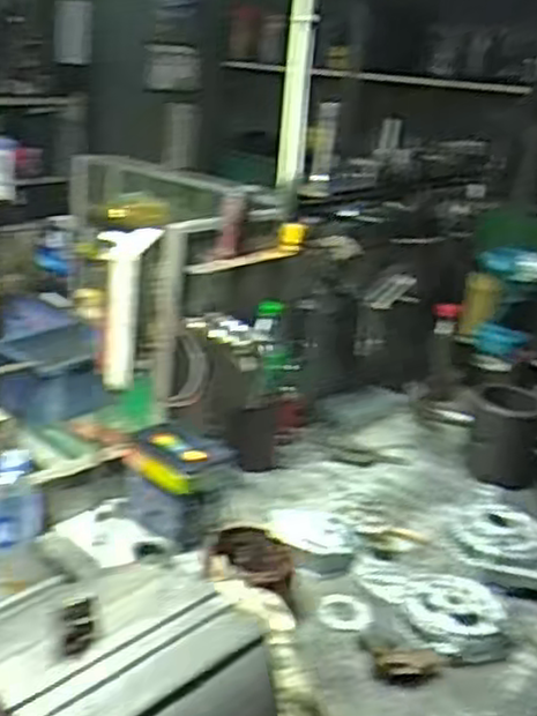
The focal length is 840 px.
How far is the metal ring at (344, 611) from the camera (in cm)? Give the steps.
Edges: (316, 613), (372, 614)
Real size ~ 6.8 cm
Apparent size = sqrt((372 - 316)**2 + (614 - 613)**2) = 56 px
Depth = focal length * real size / apparent size = 840 * 6.8 / 56 = 102.0 cm
